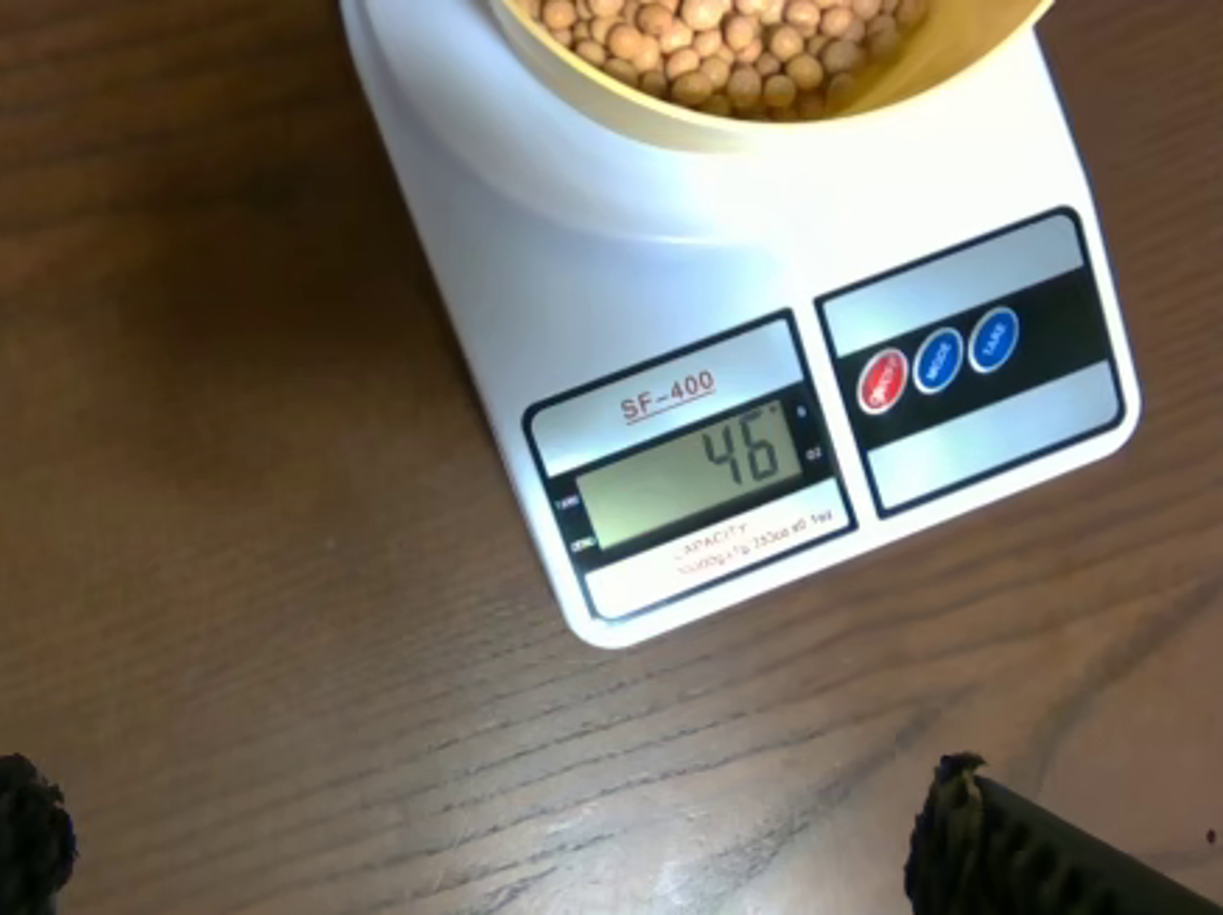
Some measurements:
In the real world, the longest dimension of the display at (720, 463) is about 51 mm.
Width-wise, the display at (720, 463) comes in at 19 mm.
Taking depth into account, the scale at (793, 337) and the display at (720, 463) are 33 mm apart.
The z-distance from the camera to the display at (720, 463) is 212 mm.
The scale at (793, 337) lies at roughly 210 mm from the camera.
